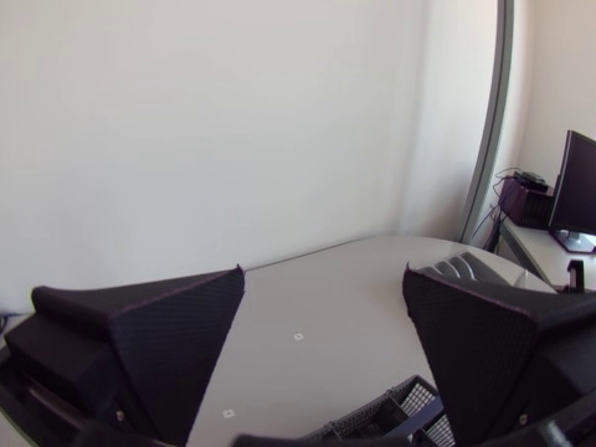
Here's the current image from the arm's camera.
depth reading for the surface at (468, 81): 37.2 in
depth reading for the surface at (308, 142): 28.2 in
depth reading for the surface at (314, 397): 17.5 in
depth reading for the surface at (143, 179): 21.5 in
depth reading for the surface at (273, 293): 27.7 in
